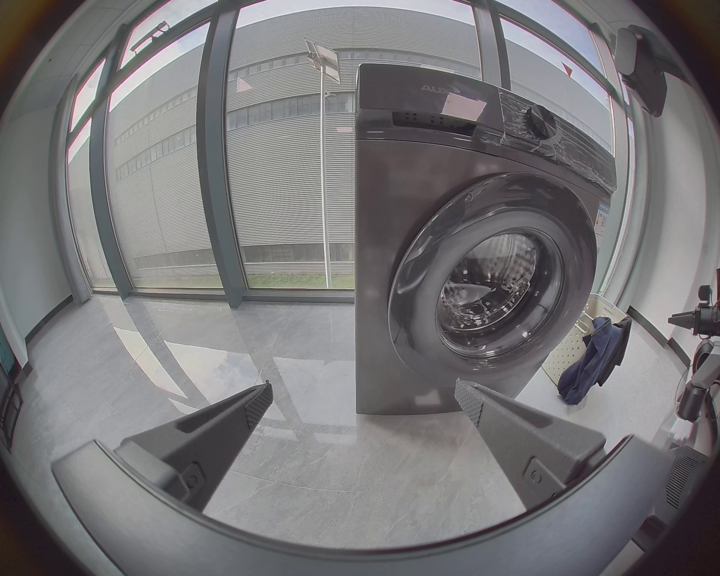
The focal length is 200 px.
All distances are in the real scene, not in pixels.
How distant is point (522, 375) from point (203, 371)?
1209mm

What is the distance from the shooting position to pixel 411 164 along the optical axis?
0.24 meters

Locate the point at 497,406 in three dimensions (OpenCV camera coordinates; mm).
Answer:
(56, 48, 61)

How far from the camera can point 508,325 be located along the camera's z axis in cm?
42.0

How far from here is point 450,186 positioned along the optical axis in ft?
0.82

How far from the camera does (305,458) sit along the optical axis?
438 mm

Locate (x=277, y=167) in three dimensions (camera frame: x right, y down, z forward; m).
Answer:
(-0.428, -0.625, 0.876)

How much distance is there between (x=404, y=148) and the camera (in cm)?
22.9

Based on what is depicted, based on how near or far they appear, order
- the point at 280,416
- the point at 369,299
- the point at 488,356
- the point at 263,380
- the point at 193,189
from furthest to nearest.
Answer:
the point at 193,189, the point at 263,380, the point at 280,416, the point at 488,356, the point at 369,299

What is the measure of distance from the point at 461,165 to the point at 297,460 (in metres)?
0.77

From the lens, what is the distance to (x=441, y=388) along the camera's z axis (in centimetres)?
47.9

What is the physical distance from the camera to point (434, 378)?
1.323 ft

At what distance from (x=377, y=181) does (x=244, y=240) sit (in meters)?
1.09

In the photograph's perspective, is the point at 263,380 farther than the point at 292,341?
No

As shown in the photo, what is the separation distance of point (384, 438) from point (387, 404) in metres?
0.12

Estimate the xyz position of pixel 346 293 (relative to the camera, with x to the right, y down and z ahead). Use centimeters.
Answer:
(-7.7, 3.8, 117.5)

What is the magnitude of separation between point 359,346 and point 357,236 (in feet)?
0.76

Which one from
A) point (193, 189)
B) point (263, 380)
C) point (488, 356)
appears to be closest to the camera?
point (488, 356)

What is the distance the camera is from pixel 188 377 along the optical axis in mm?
626

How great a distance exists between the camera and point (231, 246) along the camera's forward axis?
1030 mm

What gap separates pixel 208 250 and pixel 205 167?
51.9 centimetres

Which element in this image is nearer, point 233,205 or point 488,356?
point 488,356
